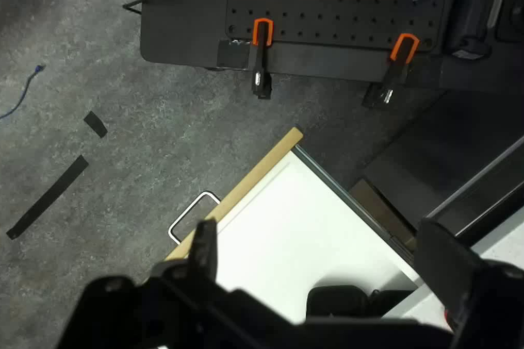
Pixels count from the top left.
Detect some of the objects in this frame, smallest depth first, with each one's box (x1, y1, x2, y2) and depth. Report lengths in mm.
- black perforated board: [226, 0, 444, 51], 504 mm
- black orange clamp: [252, 18, 273, 99], 534 mm
- black orange clamp: [363, 33, 420, 108], 546 mm
- black tape strip: [217, 40, 250, 69], 575 mm
- black tape strip: [84, 111, 108, 138], 1438 mm
- black tape strip: [6, 155, 89, 240], 1483 mm

